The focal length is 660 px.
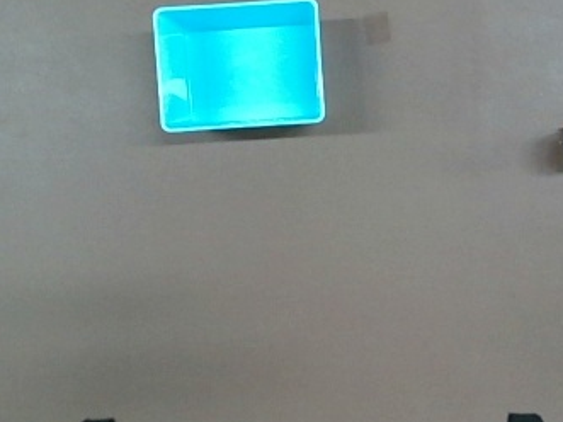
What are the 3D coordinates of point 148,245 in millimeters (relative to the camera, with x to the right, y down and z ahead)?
(-129, 34, 670)

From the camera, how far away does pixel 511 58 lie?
60.9 cm

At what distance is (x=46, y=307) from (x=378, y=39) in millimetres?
421

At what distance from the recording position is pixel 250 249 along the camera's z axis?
2.159 ft

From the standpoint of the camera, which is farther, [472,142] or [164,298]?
[164,298]

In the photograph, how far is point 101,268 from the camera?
0.68 m

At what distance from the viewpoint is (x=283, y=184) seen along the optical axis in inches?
25.52

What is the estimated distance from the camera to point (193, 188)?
66.0 cm

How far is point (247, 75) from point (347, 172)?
13.6 cm

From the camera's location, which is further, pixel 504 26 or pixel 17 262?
pixel 17 262

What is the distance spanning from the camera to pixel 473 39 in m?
0.61

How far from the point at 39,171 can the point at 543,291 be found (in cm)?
51.0

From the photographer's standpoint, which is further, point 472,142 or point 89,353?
point 89,353

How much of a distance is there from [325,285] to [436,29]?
0.27m

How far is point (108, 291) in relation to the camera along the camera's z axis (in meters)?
0.68

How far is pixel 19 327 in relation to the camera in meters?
0.69

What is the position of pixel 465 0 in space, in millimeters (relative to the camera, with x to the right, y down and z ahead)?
(176, -202, 609)

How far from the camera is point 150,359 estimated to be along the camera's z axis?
0.68m

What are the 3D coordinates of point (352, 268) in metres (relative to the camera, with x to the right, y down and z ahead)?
(0.071, 0.055, 0.647)

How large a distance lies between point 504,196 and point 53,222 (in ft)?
1.46

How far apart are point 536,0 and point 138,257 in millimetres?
462
